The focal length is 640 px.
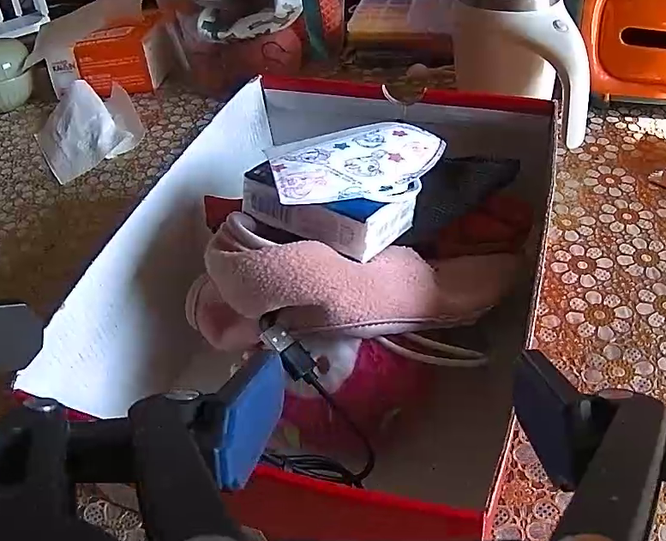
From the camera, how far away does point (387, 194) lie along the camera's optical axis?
0.299 m

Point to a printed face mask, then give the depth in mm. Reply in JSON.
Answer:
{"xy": [355, 162], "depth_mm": 312}

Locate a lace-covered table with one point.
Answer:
(663, 325)

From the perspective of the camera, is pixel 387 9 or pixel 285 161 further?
pixel 387 9

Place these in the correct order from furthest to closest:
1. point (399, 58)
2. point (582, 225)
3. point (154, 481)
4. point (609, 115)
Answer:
point (399, 58) > point (609, 115) > point (582, 225) > point (154, 481)

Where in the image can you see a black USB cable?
(291, 351)

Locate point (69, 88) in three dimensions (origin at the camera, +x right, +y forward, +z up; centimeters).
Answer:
(-28.6, 62.8, 18.7)

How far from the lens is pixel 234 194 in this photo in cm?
41.7

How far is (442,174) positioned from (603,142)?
24.8cm

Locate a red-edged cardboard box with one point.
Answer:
(539,239)

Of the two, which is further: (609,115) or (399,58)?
(399,58)

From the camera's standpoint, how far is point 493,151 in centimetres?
40.2

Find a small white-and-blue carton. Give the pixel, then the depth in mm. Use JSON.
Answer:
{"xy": [338, 218], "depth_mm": 293}

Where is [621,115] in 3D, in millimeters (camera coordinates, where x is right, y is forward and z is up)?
(262, 532, 140)

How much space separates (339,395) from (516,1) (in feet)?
1.057

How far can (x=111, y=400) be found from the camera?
1.051 feet

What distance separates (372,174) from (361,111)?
0.401 ft

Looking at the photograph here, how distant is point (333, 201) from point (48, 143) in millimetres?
438

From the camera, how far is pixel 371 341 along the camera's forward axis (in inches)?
11.46

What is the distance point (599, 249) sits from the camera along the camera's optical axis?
418mm

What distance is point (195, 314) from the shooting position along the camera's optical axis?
33.6 centimetres

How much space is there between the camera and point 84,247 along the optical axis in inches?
19.21
